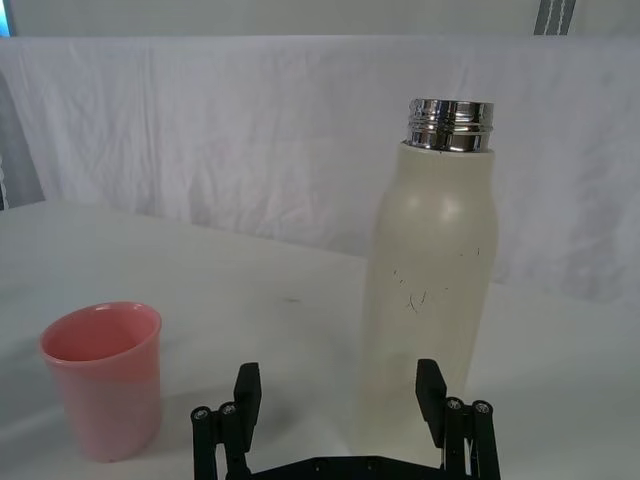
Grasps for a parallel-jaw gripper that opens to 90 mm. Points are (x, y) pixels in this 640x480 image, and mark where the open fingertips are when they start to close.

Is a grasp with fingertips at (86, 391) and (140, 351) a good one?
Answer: No

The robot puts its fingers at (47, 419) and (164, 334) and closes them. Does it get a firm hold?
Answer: Yes

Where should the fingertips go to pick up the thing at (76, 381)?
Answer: [[22, 389], [181, 347]]

